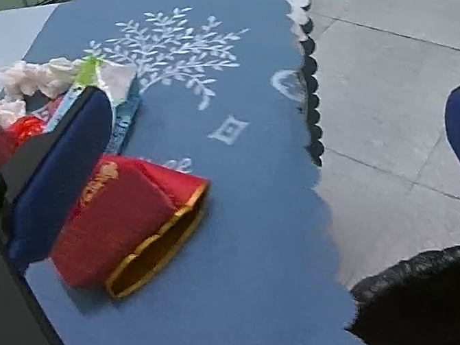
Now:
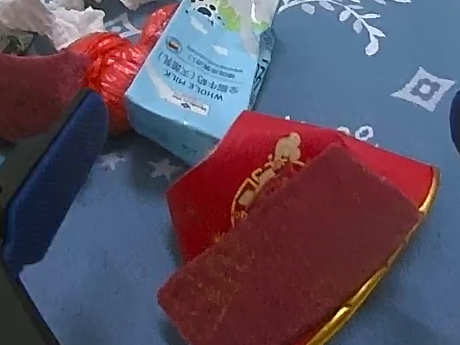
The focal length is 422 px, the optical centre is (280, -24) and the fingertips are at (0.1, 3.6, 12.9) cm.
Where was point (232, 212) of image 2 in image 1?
[81, 205]
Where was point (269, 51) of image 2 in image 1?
[129, 115]
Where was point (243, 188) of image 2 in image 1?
[85, 192]
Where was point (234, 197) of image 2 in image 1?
[82, 197]
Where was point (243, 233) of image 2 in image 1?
[84, 215]
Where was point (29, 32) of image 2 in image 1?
out of view
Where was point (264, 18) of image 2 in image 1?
[121, 96]
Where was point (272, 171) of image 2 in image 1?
[101, 183]
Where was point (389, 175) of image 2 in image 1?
[167, 183]
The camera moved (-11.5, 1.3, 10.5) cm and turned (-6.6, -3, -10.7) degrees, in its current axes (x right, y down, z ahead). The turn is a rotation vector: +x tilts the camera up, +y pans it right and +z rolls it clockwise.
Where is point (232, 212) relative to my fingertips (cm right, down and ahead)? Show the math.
Same point in image 1: (81, 205)
Lens distortion: too large to triangulate
Depth by eye ≈ 12.2 cm
Right of the camera ≈ -1.6 cm
Down from the camera ≈ 7.8 cm
Offset = (right, down, depth) - fingertips = (-1.6, 7.8, 12.2) - (0.1, 3.6, 12.9) = (-1.7, 4.2, -0.7) cm
Would closing now pinch that exact spot? no
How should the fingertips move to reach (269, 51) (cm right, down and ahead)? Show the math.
Same point in image 1: (129, 115)
Lens distortion: too large to triangulate
Depth by eye ≈ 22.6 cm
Right of the camera = (x - centre x) * depth / focal length = (269 - 280) * 22.6 / 422 = -0.6 cm
Down from the camera = (y - centre y) * depth / focal length = (51 - (-24)) * 22.6 / 422 = 4.0 cm
Offset = (right, down, depth) - fingertips = (-0.6, 4.0, 22.6) - (0.1, 3.6, 12.9) = (-0.7, 0.4, 9.7) cm
Would closing now pinch that exact spot? no
